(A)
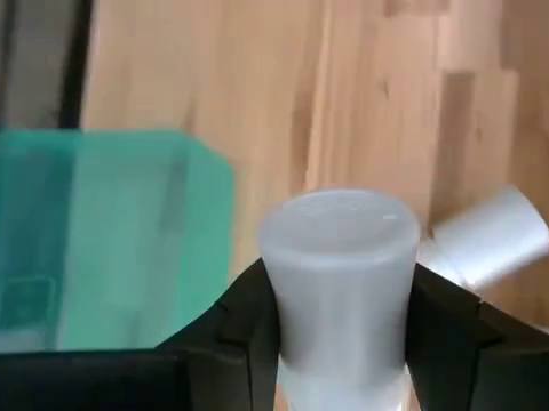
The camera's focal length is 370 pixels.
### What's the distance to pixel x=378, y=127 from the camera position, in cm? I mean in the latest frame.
24.9 cm

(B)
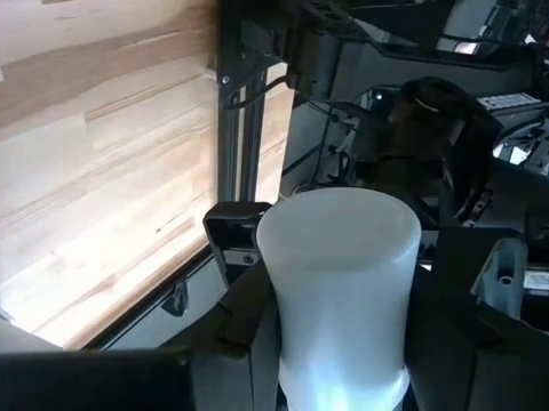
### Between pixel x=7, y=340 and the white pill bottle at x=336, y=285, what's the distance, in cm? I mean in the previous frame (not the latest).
34.9 cm

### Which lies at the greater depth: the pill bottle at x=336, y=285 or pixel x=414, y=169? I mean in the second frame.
pixel x=414, y=169

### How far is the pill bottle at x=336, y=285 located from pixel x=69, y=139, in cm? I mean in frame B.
33.8 cm

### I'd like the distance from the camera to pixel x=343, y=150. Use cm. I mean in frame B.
349.4 cm

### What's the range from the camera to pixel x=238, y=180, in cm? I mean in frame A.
29.0 cm

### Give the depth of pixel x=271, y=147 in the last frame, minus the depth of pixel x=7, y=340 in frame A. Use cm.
35.3 cm

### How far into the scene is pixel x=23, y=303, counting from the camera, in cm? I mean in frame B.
39.0 cm

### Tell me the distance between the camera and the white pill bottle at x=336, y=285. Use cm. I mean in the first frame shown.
7.3 cm

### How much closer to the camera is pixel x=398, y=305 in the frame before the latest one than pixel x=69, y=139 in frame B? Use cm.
26.3 cm

